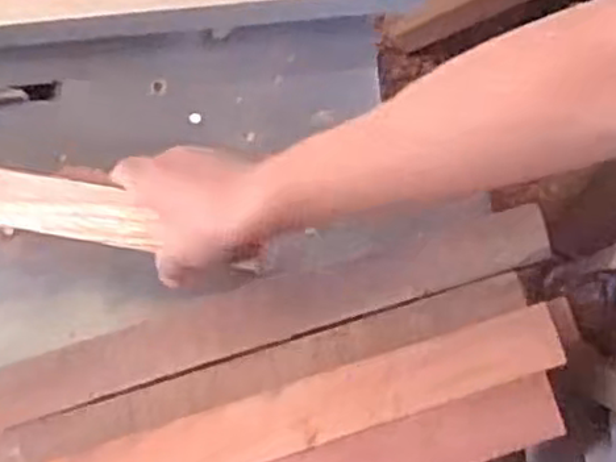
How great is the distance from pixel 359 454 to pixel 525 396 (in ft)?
0.422

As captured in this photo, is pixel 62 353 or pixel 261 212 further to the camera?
pixel 62 353

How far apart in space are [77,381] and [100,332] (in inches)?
1.75

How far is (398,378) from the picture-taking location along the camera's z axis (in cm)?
64.1

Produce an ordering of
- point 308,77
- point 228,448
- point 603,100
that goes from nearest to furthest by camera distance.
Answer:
1. point 603,100
2. point 228,448
3. point 308,77

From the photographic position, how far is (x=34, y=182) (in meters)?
0.656

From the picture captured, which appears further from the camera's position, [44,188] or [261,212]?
[44,188]

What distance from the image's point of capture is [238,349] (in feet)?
2.170

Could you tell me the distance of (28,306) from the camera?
2.387 ft

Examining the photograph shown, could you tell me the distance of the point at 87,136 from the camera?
756mm

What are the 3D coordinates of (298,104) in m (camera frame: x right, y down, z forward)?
(-0.008, -0.108, 0.742)

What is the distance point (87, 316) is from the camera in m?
0.708

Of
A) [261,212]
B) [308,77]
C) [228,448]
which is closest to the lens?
[261,212]

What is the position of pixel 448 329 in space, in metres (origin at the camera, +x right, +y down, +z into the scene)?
(0.105, 0.074, 0.645)

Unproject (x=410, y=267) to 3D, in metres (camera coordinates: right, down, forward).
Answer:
(0.078, 0.028, 0.660)

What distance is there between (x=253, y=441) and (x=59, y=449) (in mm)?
142

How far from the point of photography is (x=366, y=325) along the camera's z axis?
651 mm

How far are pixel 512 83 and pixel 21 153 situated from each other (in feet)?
1.592

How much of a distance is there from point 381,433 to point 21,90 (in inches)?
16.51

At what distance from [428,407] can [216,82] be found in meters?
0.330

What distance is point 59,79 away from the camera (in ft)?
2.519

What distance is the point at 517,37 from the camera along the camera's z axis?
0.426 meters

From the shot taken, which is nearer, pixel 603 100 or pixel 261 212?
pixel 603 100
